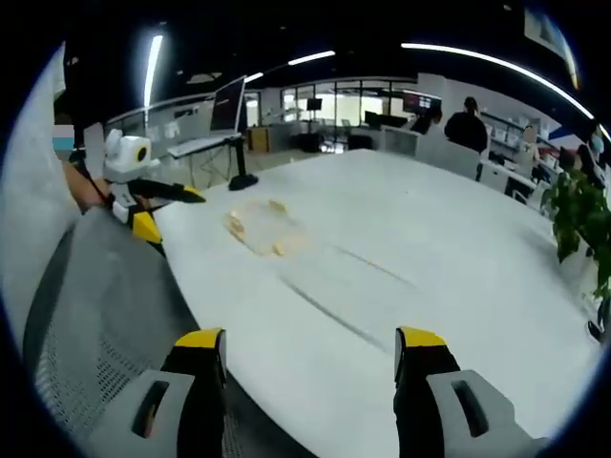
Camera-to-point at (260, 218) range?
0.41 m
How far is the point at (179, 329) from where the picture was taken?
0.20 m
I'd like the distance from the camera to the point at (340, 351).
0.18 m
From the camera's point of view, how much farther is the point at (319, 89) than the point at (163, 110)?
1.15 m
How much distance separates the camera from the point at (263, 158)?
4.16 m
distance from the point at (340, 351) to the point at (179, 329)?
0.19 m
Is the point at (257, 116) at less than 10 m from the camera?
yes
